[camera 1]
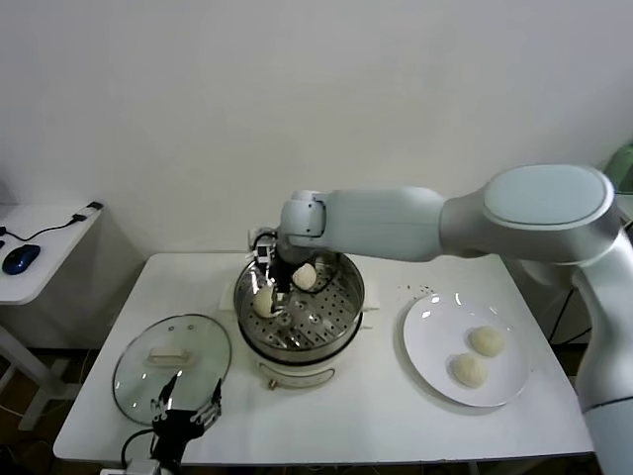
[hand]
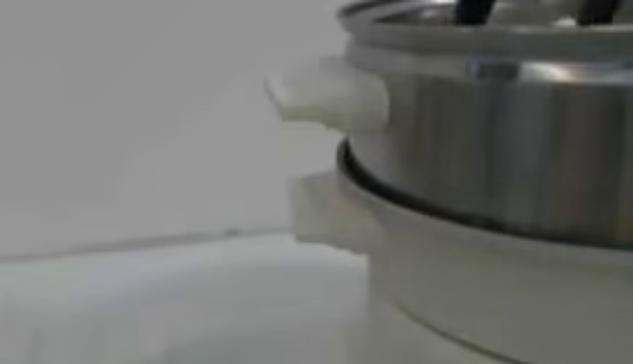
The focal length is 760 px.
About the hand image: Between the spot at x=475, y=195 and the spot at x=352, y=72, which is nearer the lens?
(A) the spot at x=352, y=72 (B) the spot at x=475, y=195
B
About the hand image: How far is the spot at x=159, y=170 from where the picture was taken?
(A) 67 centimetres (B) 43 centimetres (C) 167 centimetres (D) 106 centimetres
A
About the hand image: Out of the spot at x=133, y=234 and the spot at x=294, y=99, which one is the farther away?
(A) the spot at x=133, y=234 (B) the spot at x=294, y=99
A
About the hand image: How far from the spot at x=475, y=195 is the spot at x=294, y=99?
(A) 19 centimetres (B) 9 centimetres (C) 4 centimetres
B
